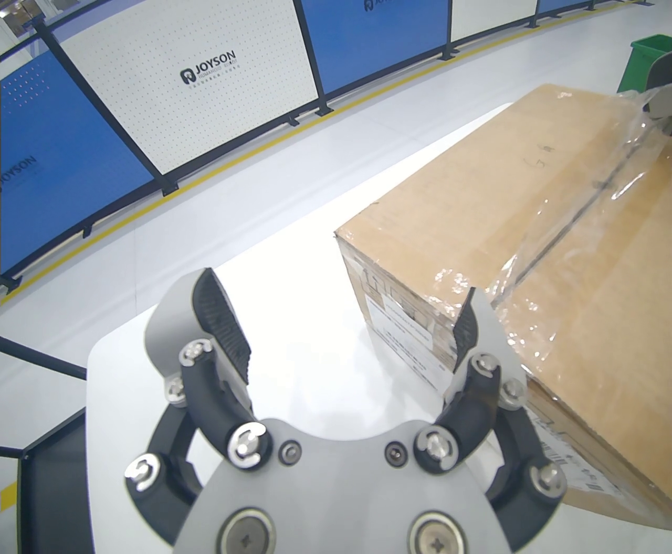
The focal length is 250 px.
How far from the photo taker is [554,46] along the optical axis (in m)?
2.23

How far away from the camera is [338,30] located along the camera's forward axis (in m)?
1.87

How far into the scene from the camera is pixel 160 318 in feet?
0.28

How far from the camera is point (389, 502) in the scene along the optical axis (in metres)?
0.05

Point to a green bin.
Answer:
[645,56]

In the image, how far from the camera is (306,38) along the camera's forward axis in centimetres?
181.3

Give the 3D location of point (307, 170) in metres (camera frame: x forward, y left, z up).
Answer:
(1.736, 0.245, 0.743)

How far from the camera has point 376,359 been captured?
297mm

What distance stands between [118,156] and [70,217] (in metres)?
0.64

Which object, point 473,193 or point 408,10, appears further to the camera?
point 408,10

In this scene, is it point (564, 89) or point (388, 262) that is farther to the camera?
point (564, 89)

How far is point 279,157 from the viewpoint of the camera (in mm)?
1931

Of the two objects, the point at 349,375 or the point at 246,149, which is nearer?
the point at 349,375

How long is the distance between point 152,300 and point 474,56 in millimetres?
3459

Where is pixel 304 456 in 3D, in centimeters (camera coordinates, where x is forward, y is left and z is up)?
(5.7, 0.9, -4.2)

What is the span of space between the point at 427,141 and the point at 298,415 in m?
1.83

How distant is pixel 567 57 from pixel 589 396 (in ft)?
11.42

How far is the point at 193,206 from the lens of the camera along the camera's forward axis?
1793 mm
